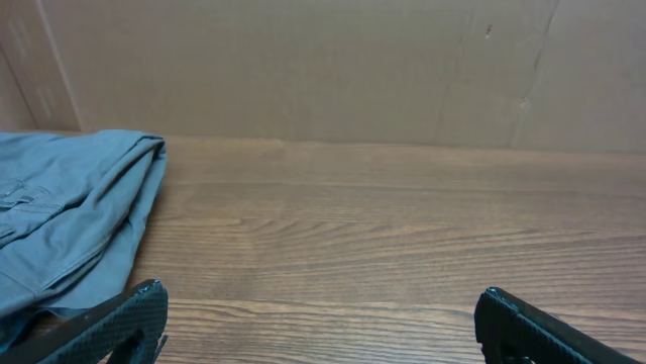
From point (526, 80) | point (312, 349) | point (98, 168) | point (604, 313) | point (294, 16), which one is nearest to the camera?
point (312, 349)

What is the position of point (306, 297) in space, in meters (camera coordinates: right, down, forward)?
(-0.017, 0.107, 0.306)

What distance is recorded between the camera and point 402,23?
0.527 m

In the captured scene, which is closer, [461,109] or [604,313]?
[604,313]

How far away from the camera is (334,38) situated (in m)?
0.537

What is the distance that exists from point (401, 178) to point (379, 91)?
17.0 cm

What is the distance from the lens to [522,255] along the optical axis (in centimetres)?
36.8

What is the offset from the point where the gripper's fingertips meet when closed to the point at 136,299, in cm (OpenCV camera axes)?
(-4.6, -0.5, -1.4)

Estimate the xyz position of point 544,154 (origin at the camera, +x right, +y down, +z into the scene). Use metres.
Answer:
(0.415, -0.055, 0.613)

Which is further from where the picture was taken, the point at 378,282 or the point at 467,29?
the point at 467,29

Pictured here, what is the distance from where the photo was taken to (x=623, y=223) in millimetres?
428

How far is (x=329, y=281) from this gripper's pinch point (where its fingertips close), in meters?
0.238

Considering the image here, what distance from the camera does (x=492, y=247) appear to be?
380mm

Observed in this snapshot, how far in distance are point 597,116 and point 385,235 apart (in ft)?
1.713

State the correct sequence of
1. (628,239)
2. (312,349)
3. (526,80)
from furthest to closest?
(526,80) > (628,239) > (312,349)

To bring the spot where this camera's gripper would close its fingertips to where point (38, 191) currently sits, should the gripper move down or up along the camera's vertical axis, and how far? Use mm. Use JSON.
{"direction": "up", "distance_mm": 26}

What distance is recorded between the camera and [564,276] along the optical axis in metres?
0.342

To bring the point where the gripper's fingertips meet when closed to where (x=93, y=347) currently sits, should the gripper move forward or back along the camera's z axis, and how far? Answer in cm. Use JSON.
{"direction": "back", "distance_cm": 2.9}

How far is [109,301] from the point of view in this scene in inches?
3.00

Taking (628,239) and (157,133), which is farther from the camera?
(157,133)

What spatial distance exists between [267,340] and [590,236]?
1.336ft

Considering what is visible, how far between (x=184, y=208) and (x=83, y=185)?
0.119m

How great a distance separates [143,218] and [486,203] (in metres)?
0.432

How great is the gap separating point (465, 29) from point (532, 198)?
0.288 m

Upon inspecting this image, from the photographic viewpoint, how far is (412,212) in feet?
1.417

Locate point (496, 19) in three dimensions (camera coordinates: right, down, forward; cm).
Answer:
(27.8, -26.4, 52.6)

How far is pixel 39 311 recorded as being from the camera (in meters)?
0.241
